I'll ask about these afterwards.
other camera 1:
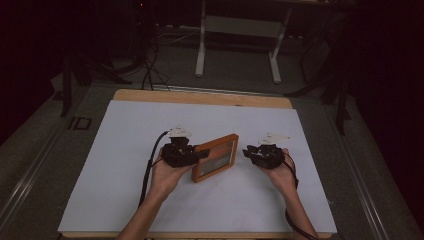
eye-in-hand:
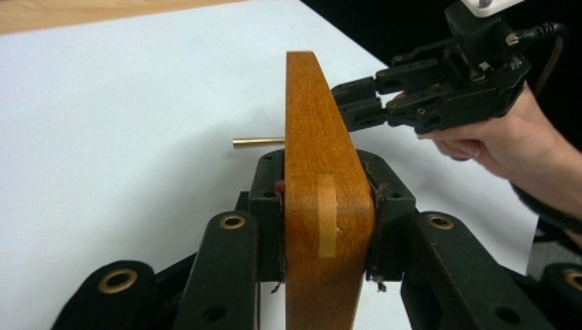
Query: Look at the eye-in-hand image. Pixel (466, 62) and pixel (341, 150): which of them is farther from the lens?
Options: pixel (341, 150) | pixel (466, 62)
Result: pixel (466, 62)
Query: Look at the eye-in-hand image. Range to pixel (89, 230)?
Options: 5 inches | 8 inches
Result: 8 inches
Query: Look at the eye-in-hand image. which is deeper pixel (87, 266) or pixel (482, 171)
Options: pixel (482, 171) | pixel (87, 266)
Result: pixel (482, 171)
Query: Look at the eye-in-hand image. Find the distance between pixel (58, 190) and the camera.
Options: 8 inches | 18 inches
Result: 8 inches
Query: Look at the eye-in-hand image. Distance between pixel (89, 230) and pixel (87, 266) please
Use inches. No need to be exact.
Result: 1 inch
